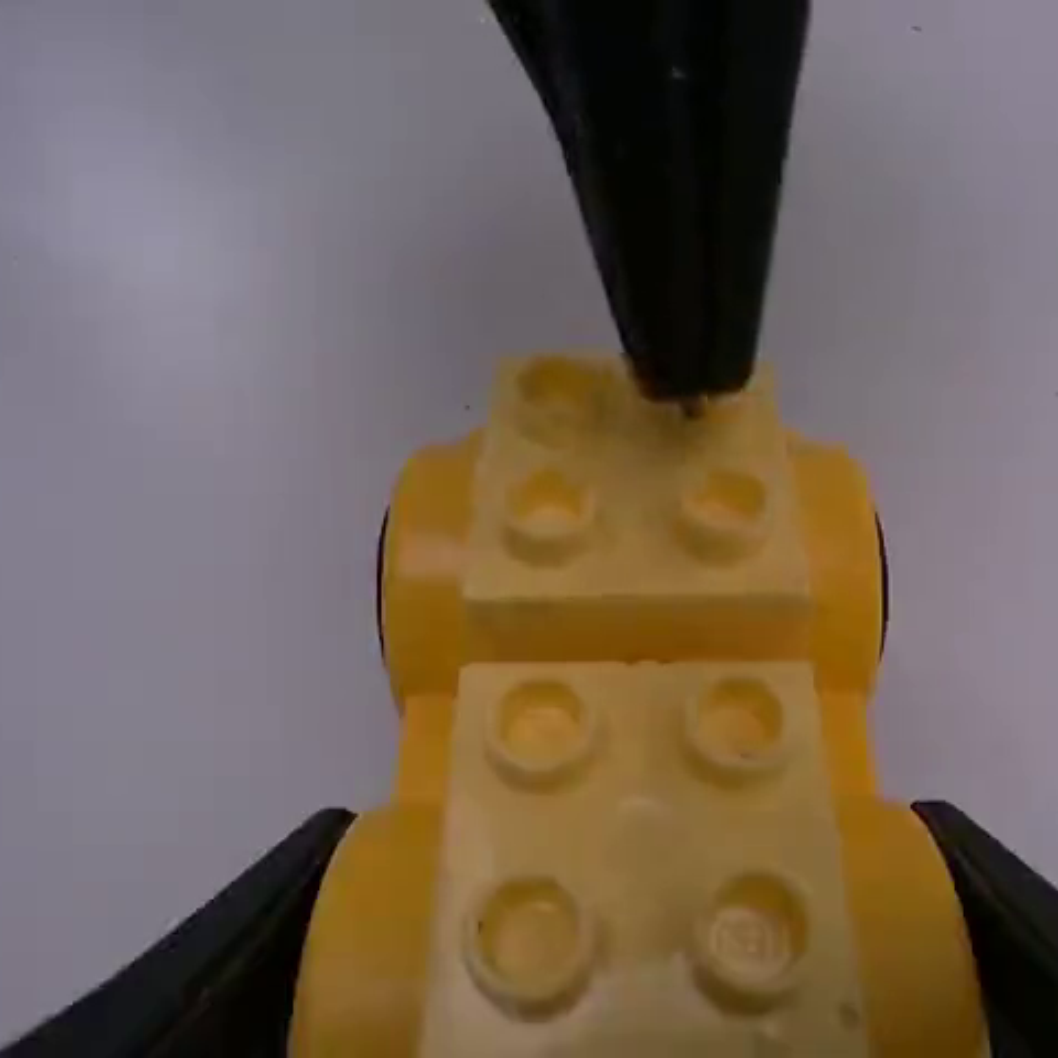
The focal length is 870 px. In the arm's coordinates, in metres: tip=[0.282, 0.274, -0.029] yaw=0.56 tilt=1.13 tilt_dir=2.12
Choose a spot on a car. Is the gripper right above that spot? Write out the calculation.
Car: pixel (642, 851)
Going straight down, the gripper lands at: (645, 856)
Gap right in the picture ≈ -0.001 m
Gap up in the picture ≈ -0.009 m
Picture right, in the arm's axes = (cos(yaw), sin(yaw)) = (cos(0.56), sin(0.56)) = (0.847, 0.531)
Picture up, in the arm's axes = (-sin(yaw), cos(yaw)) = (-0.531, 0.847)
Move = gap right × picture right + gap up × picture up = -0.001 × (0.847, 0.531) + (-0.009) × (-0.531, 0.847) = (0.004, -0.008) m
Target = tip + move = (0.282, 0.274) + (0.004, -0.008) = (0.286, 0.266) m
Distance to move = √(0.004² + (-0.008)²) = 0.009 m
Lined up (within 0.02 m)? 0.009 < 0.02, so yes
